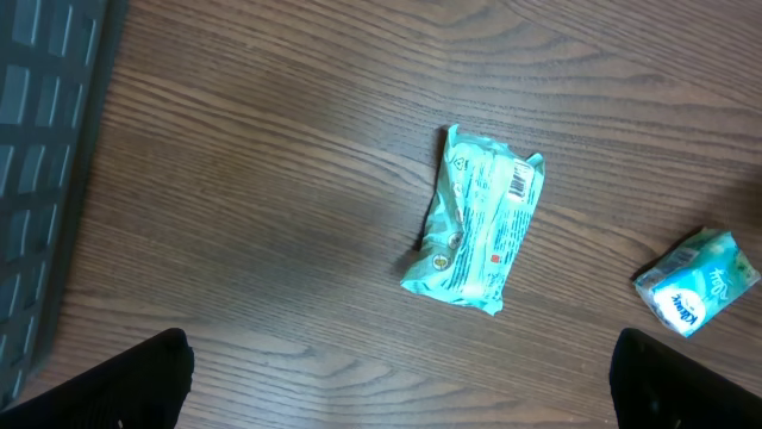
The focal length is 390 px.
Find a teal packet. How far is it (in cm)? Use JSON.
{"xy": [488, 180], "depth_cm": 26.9}
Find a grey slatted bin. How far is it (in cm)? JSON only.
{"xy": [60, 33], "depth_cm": 18.9}
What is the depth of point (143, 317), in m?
0.290
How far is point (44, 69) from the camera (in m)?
0.186
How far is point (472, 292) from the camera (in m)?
0.265
